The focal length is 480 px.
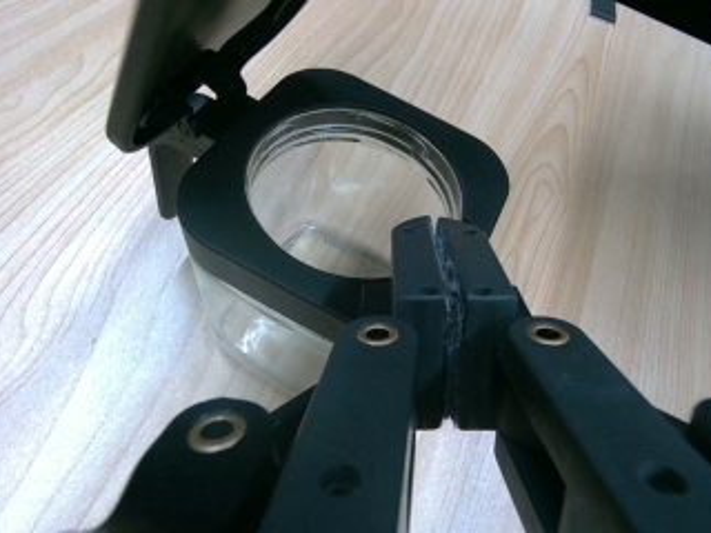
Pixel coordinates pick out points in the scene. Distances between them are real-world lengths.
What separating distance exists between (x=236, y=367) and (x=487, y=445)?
3.87 inches

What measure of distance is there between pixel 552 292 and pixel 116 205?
0.20 metres

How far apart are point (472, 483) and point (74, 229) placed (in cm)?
18.2

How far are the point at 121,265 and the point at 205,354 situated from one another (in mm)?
51

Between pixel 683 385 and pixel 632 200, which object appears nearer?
pixel 683 385

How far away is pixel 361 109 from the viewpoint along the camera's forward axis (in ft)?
0.43

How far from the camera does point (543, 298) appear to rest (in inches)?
8.49

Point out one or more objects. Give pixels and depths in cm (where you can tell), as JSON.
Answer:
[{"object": "clear glass jar", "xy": [356, 212]}, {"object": "square black collar", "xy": [263, 236], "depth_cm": 10.4}]

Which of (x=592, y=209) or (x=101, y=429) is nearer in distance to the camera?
(x=101, y=429)

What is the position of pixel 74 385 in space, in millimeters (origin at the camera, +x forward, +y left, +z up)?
(172, 95, -40)

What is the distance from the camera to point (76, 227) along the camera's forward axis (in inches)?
7.97

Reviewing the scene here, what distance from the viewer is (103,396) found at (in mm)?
171

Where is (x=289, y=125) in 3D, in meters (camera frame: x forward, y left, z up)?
(0.123, 0.016, 0.035)

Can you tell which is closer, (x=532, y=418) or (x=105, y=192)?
(x=532, y=418)

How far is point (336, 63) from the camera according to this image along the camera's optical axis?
27.8cm

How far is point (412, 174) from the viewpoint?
14.5 centimetres

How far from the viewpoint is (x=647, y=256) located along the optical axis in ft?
0.78

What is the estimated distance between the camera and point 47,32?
0.26 m
